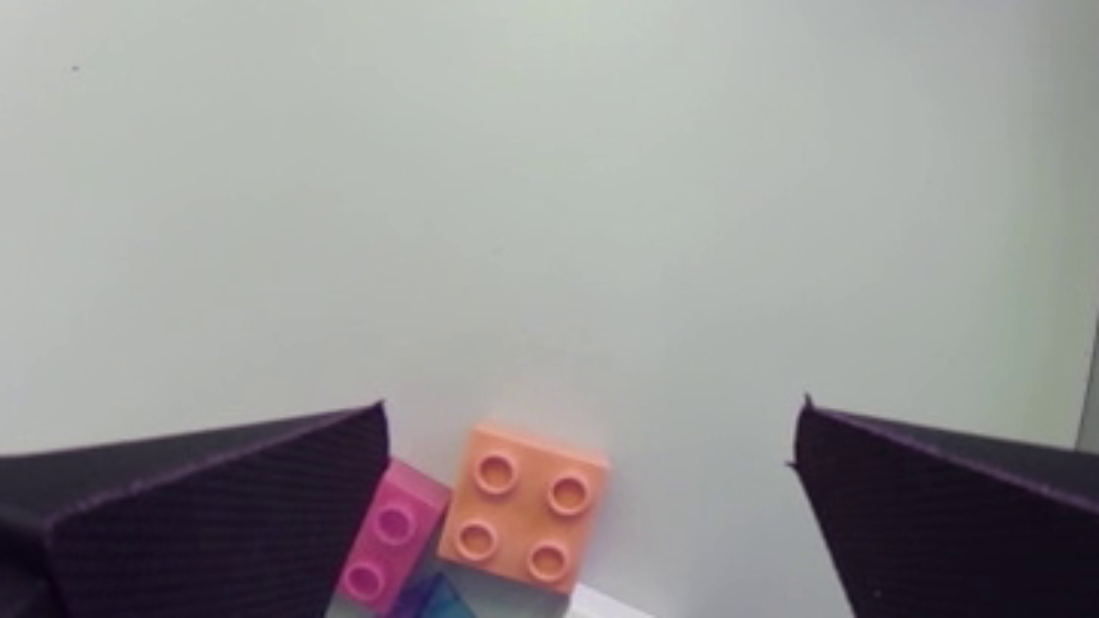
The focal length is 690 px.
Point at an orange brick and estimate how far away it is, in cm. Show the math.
Position in the image: (522, 504)
Edge pixels: (454, 488), (591, 528)
Apparent span = √((591 − 454)² + (528 − 488)²) = 143 px
Real span ≈ 3.1 cm
Depth = focal length × real span ÷ apparent span = 690 × 3.1 ÷ 143 = 15.0 cm
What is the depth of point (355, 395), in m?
0.160
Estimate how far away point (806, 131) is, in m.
0.173
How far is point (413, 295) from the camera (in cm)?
16.4
